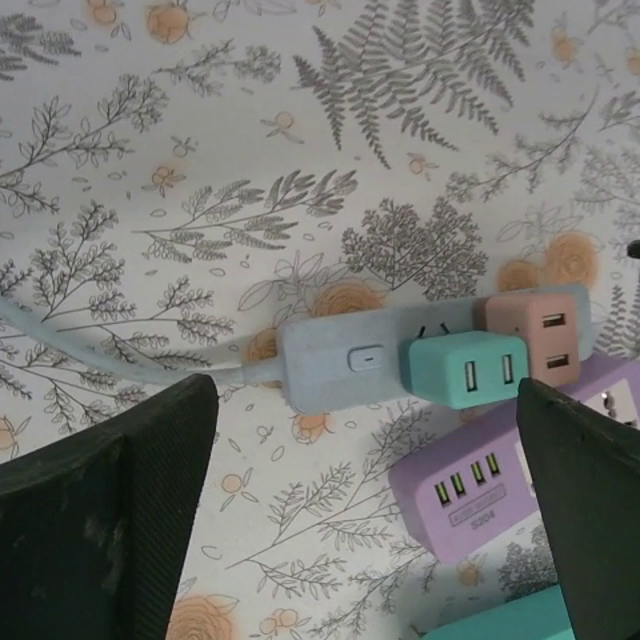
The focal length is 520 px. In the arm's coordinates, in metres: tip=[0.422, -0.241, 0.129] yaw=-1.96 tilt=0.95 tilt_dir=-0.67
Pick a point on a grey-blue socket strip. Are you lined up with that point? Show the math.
Grey-blue socket strip: pixel (336, 364)
Going straight down, the gripper lands at: (294, 368)
Error right in the picture ≈ 0.020 m
Error up in the picture ≈ 0.002 m
Picture right, in the arm's axes = (cos(yaw), sin(yaw)) = (cos(-1.96), sin(-1.96)) = (-0.379, -0.925)
Picture up, in the arm's axes = (-sin(yaw), cos(yaw)) = (0.925, -0.379)
Move = error right × picture right + error up × picture up = 0.020 × (-0.379, -0.925) + 0.002 × (0.925, -0.379) = (-0.006, -0.019) m
Target = tip + move = (0.422, -0.241) + (-0.006, -0.019) = (0.416, -0.260) m
Distance to move = √((-0.006)² + (-0.019)²) = 0.01992 m
Lined up (within 0.02 m)? 0.01992 < 0.02, so yes
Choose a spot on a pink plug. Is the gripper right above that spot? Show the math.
Pink plug: pixel (532, 340)
Going straight down, the gripper lands at: (294, 368)
Error right in the picture ≈ 0.093 m
Error up in the picture ≈ 0.012 m
Picture right, in the arm's axes = (cos(yaw), sin(yaw)) = (cos(-1.96), sin(-1.96)) = (-0.379, -0.925)
Picture up, in the arm's axes = (-sin(yaw), cos(yaw)) = (0.925, -0.379)
Move = error right × picture right + error up × picture up = 0.093 × (-0.379, -0.925) + 0.012 × (0.925, -0.379) = (-0.024, -0.091) m
Target = tip + move = (0.422, -0.241) + (-0.024, -0.091) = (0.398, -0.332) m
Distance to move = √((-0.024)² + (-0.091)²) = 0.094 m
Lined up (within 0.02 m)? 0.094 ≥ 0.02, so no
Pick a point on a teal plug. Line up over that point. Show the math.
Teal plug: pixel (466, 372)
Going straight down, the gripper lands at: (294, 368)
Error right in the picture ≈ 0.061 m
Error up in the picture ≈ 0.000 m
Picture right, in the arm's axes = (cos(yaw), sin(yaw)) = (cos(-1.96), sin(-1.96)) = (-0.379, -0.925)
Picture up, in the arm's axes = (-sin(yaw), cos(yaw)) = (0.925, -0.379)
Move = error right × picture right + error up × picture up = 0.061 × (-0.379, -0.925) + 0.000 × (0.925, -0.379) = (-0.023, -0.056) m
Target = tip + move = (0.422, -0.241) + (-0.023, -0.056) = (0.399, -0.297) m
Distance to move = √((-0.023)² + (-0.056)²) = 0.061 m
Already lined up (within 0.02 m)? 0.061 ≥ 0.02, so no
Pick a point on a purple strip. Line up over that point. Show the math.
Purple strip: pixel (499, 472)
Going straight down, the gripper lands at: (294, 368)
Error right in the picture ≈ 0.108 m
Error up in the picture ≈ -0.056 m
Picture right, in the arm's axes = (cos(yaw), sin(yaw)) = (cos(-1.96), sin(-1.96)) = (-0.379, -0.925)
Picture up, in the arm's axes = (-sin(yaw), cos(yaw)) = (0.925, -0.379)
Move = error right × picture right + error up × picture up = 0.108 × (-0.379, -0.925) + (-0.056) × (0.925, -0.379) = (-0.093, -0.079) m
Target = tip + move = (0.422, -0.241) + (-0.093, -0.079) = (0.329, -0.320) m
Distance to move = √((-0.093)² + (-0.079)²) = 0.122 m
Already lined up (within 0.02 m)? 0.122 ≥ 0.02, so no
